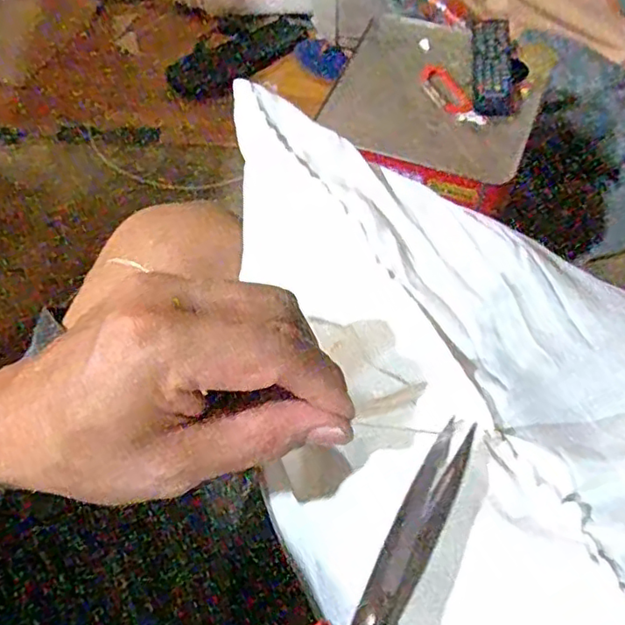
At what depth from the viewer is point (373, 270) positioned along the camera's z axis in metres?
0.28

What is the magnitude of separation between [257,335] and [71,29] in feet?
3.92

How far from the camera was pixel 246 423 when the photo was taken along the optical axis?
0.701 ft

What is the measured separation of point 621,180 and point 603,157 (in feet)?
0.14

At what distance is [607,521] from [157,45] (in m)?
1.17

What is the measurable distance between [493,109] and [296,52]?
54.2cm

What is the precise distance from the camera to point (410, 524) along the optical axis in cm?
23.0

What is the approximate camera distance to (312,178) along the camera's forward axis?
0.31 meters

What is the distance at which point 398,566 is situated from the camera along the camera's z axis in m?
0.23

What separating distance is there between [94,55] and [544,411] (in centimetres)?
117.0

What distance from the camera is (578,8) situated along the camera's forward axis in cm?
93.7

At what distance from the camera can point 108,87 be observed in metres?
1.18

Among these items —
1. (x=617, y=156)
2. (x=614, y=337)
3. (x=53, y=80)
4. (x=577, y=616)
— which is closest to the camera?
(x=577, y=616)

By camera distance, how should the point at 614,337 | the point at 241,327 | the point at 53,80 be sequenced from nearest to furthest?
the point at 241,327, the point at 614,337, the point at 53,80

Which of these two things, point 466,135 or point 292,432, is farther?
point 466,135

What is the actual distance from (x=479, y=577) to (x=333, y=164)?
0.661ft

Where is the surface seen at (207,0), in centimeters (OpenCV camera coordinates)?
(-19.2, -57.2, 112.7)

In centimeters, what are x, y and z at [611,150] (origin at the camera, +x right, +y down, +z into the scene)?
(42.6, -23.0, 87.6)

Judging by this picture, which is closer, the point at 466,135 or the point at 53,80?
the point at 466,135

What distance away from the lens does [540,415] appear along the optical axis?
0.26 m

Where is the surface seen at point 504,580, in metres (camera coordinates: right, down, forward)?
(0.075, 0.104, 0.239)

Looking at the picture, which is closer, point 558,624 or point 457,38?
point 558,624

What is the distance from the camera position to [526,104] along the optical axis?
678 mm
